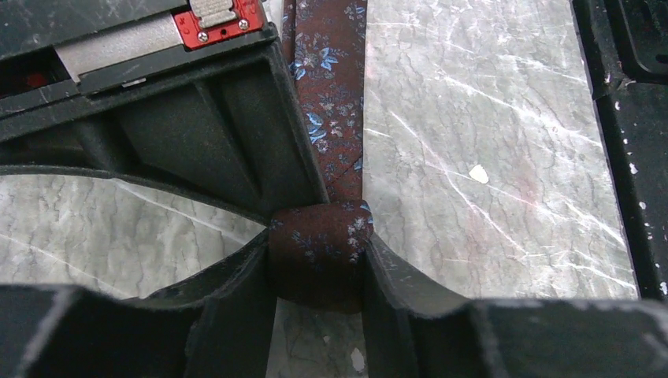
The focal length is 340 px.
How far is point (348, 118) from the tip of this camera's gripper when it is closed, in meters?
0.058

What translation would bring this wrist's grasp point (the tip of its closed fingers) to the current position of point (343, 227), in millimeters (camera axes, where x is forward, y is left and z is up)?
(-28, -10, 4)

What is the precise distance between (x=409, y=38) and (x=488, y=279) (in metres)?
0.139

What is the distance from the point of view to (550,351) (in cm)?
3.1

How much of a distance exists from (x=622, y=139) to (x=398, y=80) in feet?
0.418

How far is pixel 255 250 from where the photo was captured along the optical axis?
10.8 cm

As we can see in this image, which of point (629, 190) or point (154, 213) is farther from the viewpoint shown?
point (629, 190)

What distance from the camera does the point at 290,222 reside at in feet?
0.404

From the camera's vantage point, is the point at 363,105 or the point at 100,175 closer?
the point at 100,175

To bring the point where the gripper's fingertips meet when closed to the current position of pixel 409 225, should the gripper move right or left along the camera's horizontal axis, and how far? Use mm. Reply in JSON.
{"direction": "right", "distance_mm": 42}

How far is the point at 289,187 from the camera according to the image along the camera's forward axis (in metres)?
0.125

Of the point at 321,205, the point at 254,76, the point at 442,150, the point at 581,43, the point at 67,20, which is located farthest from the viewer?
the point at 581,43

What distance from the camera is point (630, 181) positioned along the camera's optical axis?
17.8 centimetres

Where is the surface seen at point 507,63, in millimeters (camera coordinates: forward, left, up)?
(196, -102, 74)

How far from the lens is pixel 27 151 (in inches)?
4.02

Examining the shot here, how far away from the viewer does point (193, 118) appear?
0.106m

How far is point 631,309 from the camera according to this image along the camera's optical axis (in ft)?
0.110

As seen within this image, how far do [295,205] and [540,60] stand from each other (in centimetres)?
17.4

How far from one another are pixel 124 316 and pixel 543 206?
0.184 m

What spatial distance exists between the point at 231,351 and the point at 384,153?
0.122 metres

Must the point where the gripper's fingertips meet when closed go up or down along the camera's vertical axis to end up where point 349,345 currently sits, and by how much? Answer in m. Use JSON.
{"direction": "down", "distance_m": 0.048}

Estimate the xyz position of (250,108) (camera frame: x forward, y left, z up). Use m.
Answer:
(0.106, 0.026, 0.026)

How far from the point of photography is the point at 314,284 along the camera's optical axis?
121 millimetres

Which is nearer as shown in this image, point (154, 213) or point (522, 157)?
point (154, 213)

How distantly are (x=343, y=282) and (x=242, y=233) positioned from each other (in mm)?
58

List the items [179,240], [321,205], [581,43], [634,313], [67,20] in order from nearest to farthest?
1. [634,313]
2. [67,20]
3. [321,205]
4. [179,240]
5. [581,43]

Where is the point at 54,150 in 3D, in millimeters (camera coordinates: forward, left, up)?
(103, 86, 13)
